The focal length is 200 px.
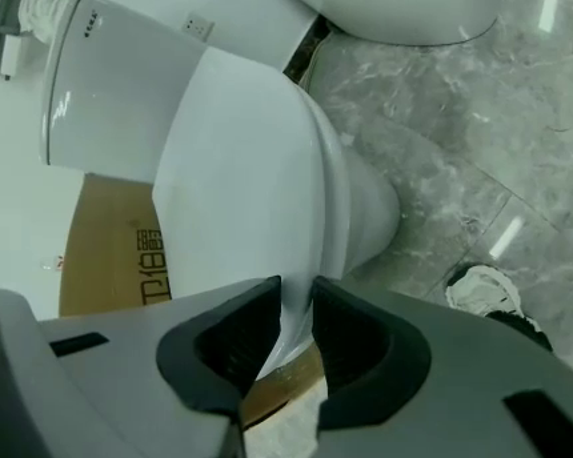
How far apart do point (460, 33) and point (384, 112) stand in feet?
1.01

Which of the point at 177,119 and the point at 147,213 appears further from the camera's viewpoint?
the point at 147,213

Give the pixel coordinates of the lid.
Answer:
(239, 193)

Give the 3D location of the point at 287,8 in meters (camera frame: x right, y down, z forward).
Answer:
(-0.010, -0.748, 0.436)

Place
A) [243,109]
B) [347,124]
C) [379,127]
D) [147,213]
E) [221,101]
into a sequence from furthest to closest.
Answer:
1. [147,213]
2. [347,124]
3. [379,127]
4. [221,101]
5. [243,109]

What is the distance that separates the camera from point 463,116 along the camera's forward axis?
0.32 meters

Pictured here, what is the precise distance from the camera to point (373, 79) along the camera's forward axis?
46.8cm

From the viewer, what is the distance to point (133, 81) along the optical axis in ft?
0.85

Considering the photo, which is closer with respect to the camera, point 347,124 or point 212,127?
point 212,127

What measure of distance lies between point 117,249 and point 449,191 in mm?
834

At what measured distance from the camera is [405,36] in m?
0.34

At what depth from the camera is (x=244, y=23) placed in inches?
17.12

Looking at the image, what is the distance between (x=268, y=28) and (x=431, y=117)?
0.61 m

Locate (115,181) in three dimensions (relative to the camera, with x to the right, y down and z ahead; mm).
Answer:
(-623, -139, 599)

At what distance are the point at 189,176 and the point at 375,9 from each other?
0.57 metres

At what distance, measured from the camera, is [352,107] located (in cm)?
52.9

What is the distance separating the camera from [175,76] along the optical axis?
28.9cm

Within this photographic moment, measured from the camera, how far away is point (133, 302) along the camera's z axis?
1.348 ft
